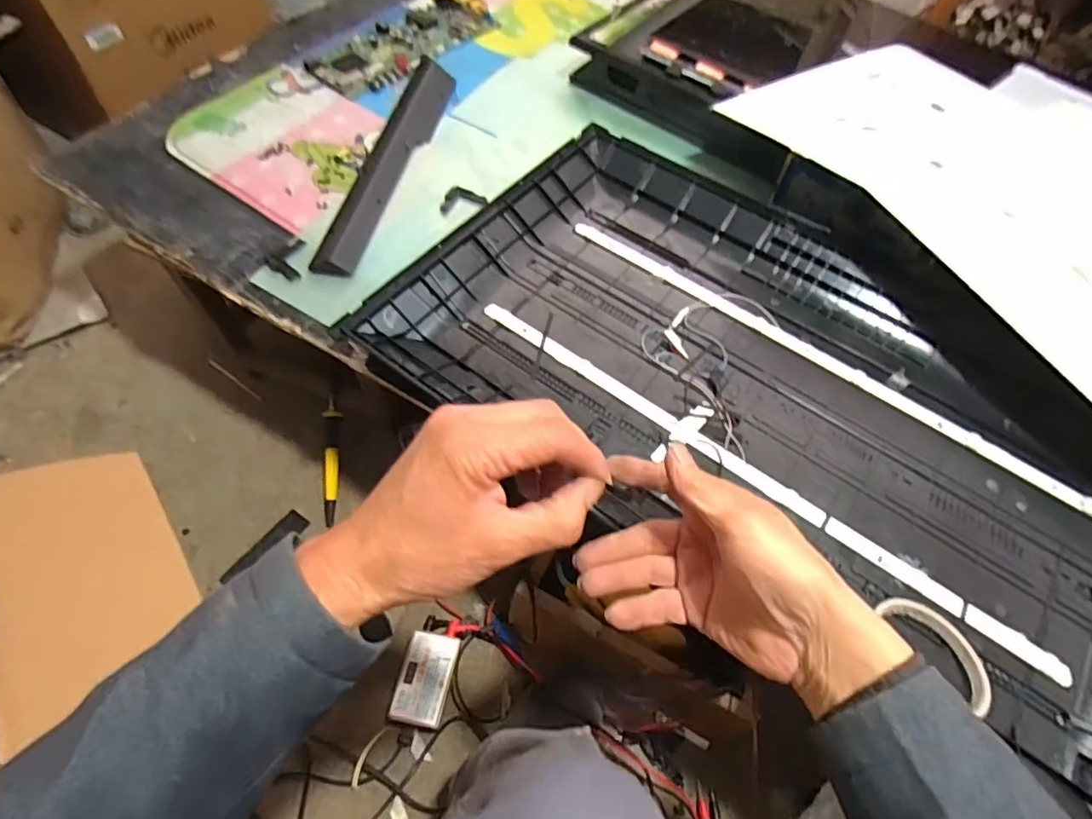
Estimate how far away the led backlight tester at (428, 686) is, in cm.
67.5
